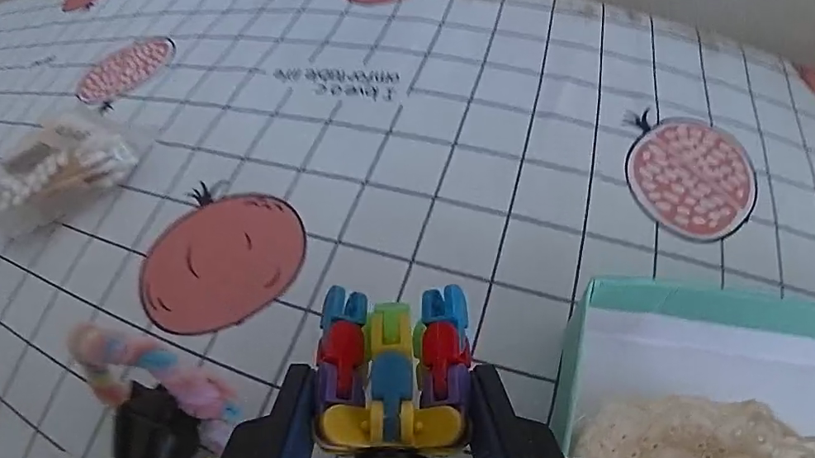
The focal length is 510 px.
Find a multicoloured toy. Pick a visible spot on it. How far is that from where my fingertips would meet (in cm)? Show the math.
Where the fingertips would meet: pixel (386, 384), depth ≈ 12.9 cm
Multicoloured toy: pixel (392, 380), depth ≈ 10.3 cm
Forward = object depth − fingertip depth = 10.3 − 12.9 = -2.6 cm
Right of the fingertips ≈ 0.1 cm
Down from the fingertips ≈ -0.8 cm
Total distance = √(forward² + right² + down²) = √((-2.6)² + 0.1² + (-0.8)²) = 2.7 cm
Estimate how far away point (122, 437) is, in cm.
12.3
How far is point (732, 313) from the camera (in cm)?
12.9
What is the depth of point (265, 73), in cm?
25.1
